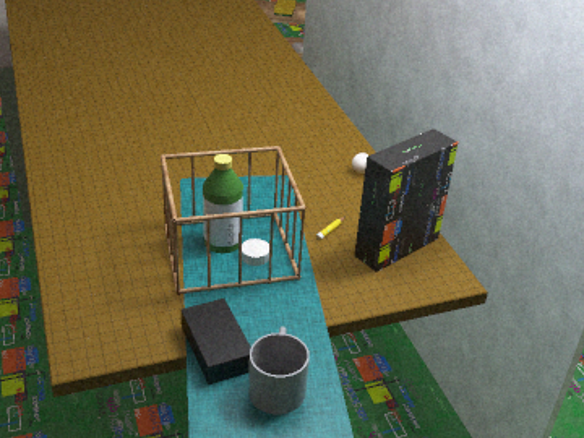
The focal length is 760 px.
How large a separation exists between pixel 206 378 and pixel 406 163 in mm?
465

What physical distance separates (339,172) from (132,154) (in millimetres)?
436

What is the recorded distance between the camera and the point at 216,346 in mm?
1126

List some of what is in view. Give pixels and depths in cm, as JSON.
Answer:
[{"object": "mug", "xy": [278, 360], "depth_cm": 113.0}, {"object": "box", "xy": [216, 341], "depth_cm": 113.4}, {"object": "bottle", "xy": [223, 200], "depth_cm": 129.4}]

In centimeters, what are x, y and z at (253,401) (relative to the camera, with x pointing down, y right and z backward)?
(25.9, -5.4, -108.7)

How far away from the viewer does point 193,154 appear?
52.59 inches

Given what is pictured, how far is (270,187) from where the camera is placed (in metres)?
1.540

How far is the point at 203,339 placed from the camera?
113.5cm

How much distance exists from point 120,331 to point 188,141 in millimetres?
583

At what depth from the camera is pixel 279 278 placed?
1.302 metres

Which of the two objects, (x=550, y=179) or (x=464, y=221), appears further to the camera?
(x=464, y=221)

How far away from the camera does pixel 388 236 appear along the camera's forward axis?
4.286ft

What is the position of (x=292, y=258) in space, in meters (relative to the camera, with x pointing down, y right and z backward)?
(0.070, 0.002, -1.343)

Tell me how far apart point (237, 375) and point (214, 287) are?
0.633 feet

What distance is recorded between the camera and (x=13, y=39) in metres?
2.038

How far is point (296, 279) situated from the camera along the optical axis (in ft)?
4.296
